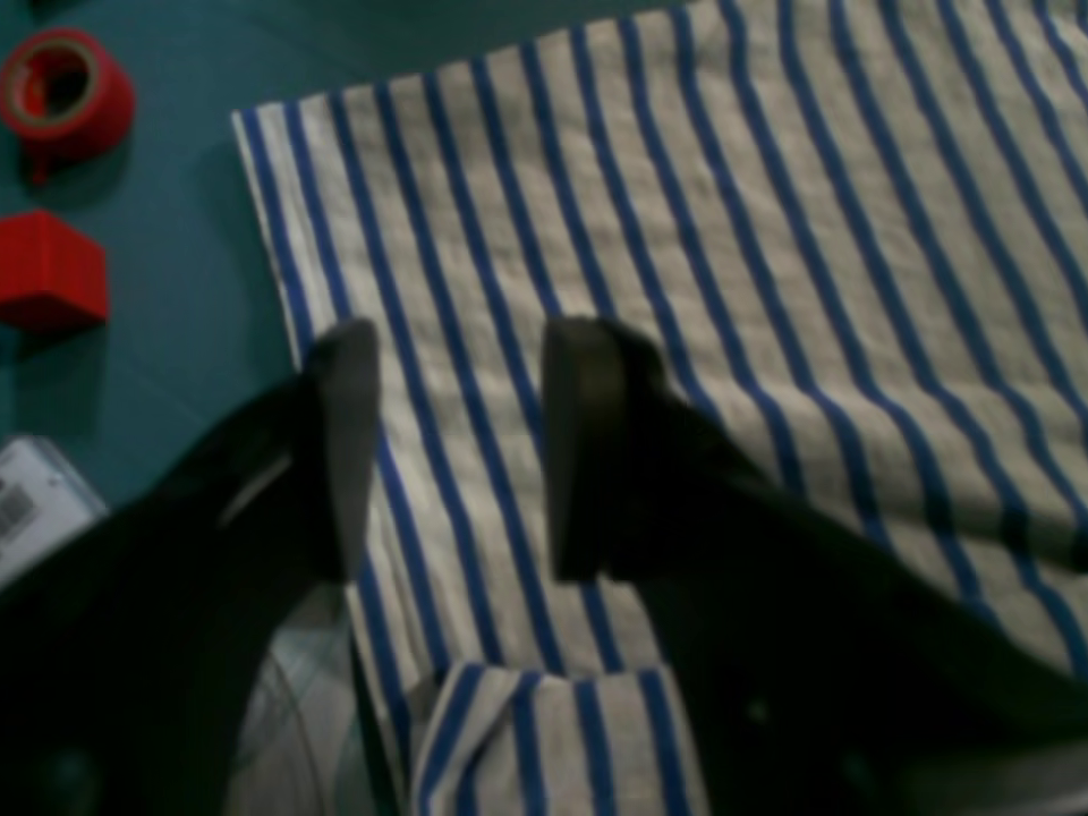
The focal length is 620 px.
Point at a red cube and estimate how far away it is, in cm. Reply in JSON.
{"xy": [34, 270], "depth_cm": 20.5}
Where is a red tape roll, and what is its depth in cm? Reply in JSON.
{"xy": [62, 93], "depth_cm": 25.3}
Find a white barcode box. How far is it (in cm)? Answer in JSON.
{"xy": [7, 523], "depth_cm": 20.1}
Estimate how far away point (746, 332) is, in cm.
20.1
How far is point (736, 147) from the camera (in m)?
0.213
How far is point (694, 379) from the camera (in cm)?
20.0
